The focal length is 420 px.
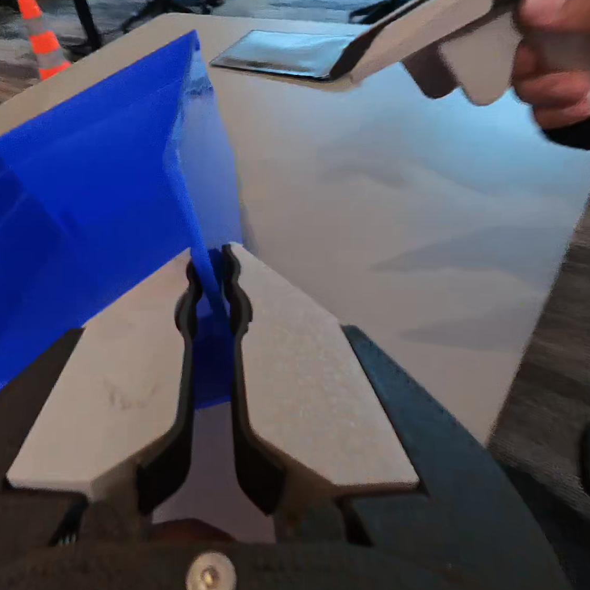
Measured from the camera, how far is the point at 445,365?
0.938ft

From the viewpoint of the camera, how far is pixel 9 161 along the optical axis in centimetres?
32.1

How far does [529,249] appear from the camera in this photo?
34.7 cm

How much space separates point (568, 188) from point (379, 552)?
0.407 metres

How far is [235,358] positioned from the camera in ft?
0.288

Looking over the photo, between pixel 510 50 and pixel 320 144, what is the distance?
243 millimetres

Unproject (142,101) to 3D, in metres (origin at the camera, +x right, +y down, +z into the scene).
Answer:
(-0.127, -0.159, 0.326)

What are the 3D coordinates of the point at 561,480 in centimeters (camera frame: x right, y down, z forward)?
(51.3, 37.2, 97.7)

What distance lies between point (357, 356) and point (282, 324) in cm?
1.8

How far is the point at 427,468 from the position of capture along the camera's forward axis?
0.072m

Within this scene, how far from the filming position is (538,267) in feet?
1.104

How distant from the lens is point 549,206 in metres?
0.377

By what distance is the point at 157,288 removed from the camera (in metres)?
0.102

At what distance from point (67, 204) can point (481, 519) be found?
0.386 metres

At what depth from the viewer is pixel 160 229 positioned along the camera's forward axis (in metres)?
0.317

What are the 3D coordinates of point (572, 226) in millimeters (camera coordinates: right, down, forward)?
(200, -52, 361)
